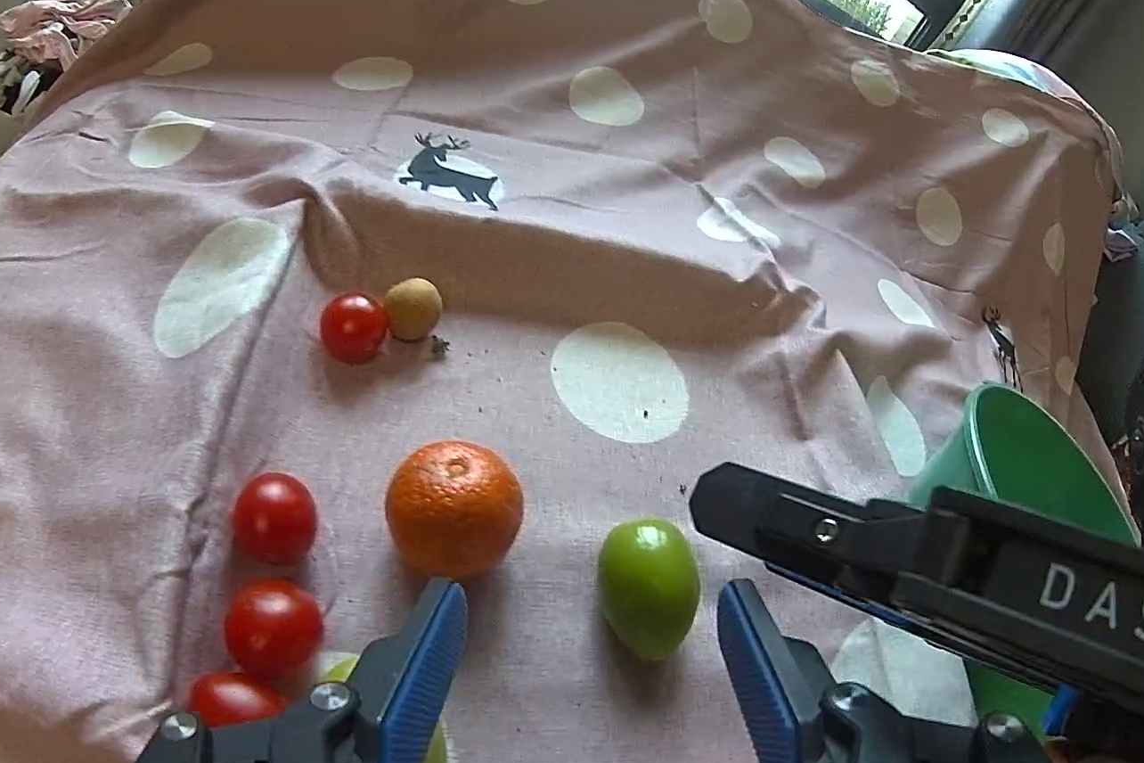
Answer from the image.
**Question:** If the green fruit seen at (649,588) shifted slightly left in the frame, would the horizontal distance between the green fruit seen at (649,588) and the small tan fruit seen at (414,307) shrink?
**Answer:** yes

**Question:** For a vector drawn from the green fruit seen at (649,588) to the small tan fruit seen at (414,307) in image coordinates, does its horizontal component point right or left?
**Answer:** left

